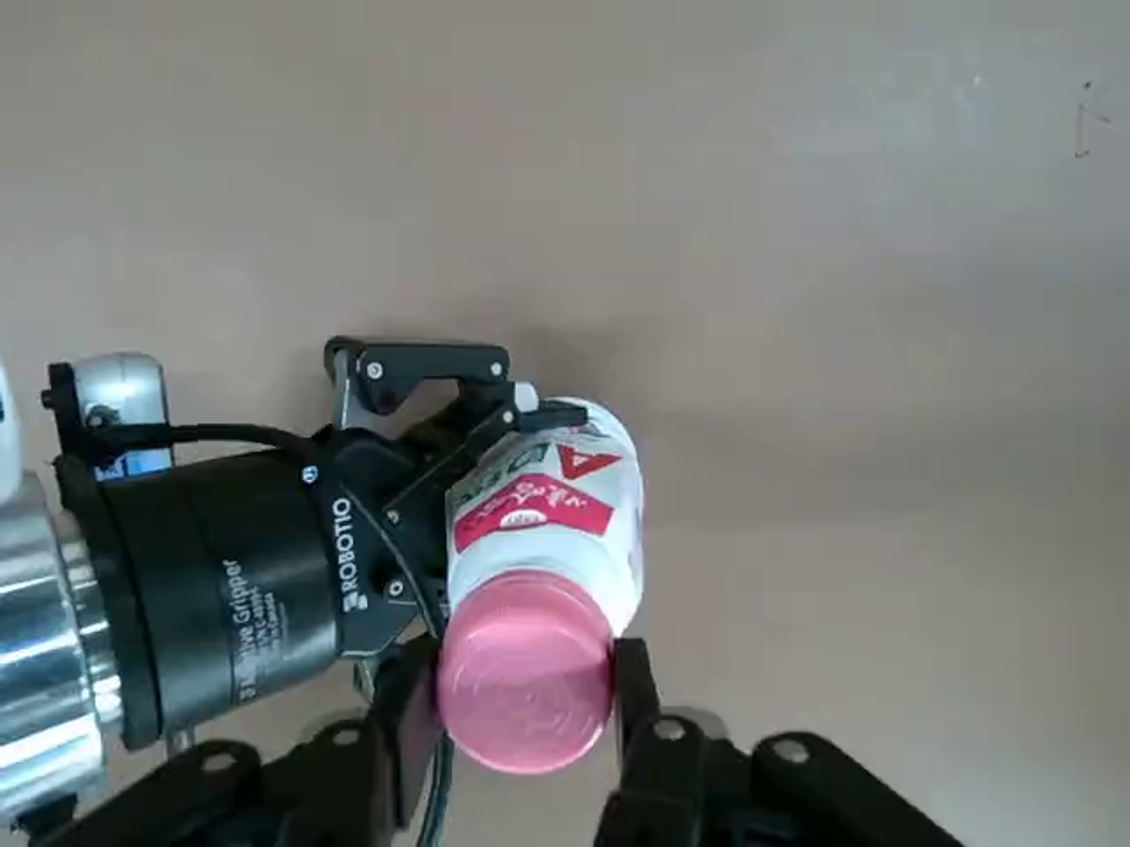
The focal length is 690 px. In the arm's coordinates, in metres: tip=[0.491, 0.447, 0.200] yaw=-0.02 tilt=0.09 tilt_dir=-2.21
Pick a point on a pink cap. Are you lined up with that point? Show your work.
Pink cap: pixel (525, 685)
Spot straight below the gripper: (529, 665)
Gap right in the image ≈ 0.001 m
Gap up in the image ≈ 0.004 m
Image right, in the arm's axes = (cos(yaw), sin(yaw)) = (cos(-0.02), sin(-0.02)) = (1.000, -0.020)
Image up, in the arm's axes = (-sin(yaw), cos(yaw)) = (0.020, 1.000)
Move = gap right × image right + gap up × image up = 0.001 × (1.000, -0.020) + 0.004 × (0.020, 1.000) = (0.001, 0.004) m
Target = tip + move = (0.491, 0.447) + (0.001, 0.004) = (0.492, 0.451) m
Length of the move = √(0.001² + 0.004²) = 0.004 m
Lined up (within 0.02 m)? 0.004 < 0.02, so yes
